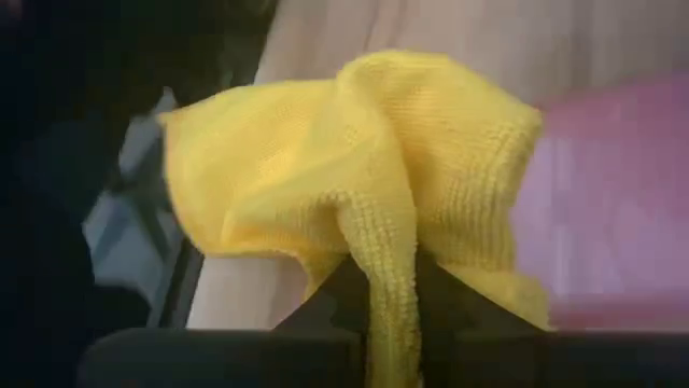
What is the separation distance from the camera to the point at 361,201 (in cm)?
9.4

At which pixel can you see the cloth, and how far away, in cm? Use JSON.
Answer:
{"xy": [390, 253], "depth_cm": 9.0}

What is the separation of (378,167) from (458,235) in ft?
0.102

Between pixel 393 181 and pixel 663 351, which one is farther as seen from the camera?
pixel 393 181

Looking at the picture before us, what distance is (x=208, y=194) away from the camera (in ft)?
0.450

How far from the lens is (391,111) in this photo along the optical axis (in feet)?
0.369

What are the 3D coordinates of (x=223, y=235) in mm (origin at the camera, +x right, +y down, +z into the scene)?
(-48, 15, 135)

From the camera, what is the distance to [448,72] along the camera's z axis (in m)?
0.107

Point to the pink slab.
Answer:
[603,194]

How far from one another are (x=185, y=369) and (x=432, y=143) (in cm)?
8.9

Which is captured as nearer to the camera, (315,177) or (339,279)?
(339,279)

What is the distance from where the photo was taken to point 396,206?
9.7 centimetres

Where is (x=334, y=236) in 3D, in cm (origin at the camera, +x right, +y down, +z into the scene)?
(-0.4, 1.3, 10.8)

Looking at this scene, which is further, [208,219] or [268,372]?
[208,219]

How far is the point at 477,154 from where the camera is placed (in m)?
0.099

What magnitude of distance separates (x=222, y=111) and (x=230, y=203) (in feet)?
0.127

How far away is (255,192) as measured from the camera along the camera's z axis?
0.129m

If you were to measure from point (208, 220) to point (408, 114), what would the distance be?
0.086m

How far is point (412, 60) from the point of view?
4.36 inches
